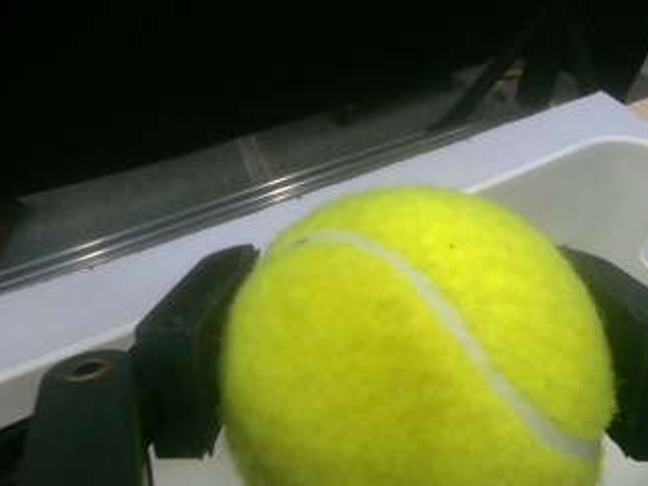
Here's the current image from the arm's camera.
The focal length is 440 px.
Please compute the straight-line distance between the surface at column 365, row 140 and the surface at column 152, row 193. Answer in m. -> 0.64 m
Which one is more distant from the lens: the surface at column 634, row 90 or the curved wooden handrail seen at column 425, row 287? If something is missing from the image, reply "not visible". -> not visible
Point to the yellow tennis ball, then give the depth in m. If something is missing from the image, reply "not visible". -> column 418, row 345, 0.04 m
